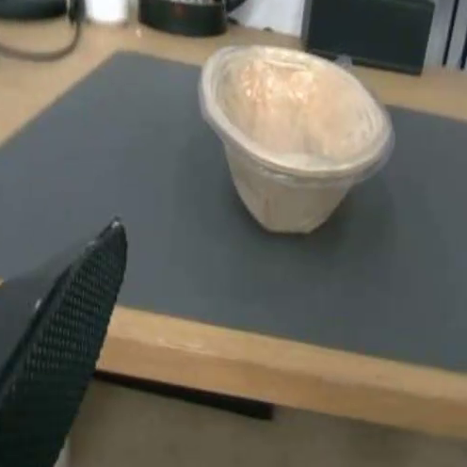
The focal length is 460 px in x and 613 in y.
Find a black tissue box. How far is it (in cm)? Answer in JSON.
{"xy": [377, 26], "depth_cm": 71.1}
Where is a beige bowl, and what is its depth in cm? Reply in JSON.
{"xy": [304, 133], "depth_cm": 40.3}
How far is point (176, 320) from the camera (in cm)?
23.9
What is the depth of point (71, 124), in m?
0.400
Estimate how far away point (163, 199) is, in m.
0.330
